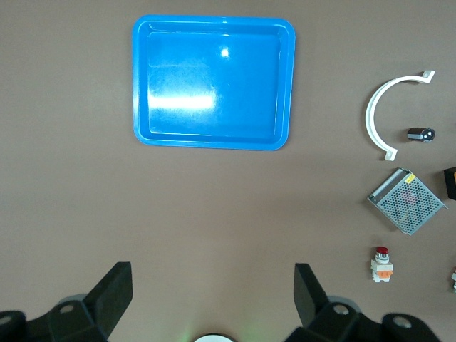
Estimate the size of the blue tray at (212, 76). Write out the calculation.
Physical size ≈ 33.2 cm
Edge pixels: (133, 80), (291, 84)
Apparent size = √((291 - 133)² + (84 - 80)²) = 158 px
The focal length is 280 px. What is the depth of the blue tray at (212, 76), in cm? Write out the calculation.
Depth = focal length · physical size / apparent size = 280 · 33.2 / 158 = 58.8 cm
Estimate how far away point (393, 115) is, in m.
0.600
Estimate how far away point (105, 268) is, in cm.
68.5
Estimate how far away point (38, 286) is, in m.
0.700
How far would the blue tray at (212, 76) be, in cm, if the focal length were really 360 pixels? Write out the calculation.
Depth = focal length · physical size / apparent size = 360 · 33.2 / 158 = 75.6 cm
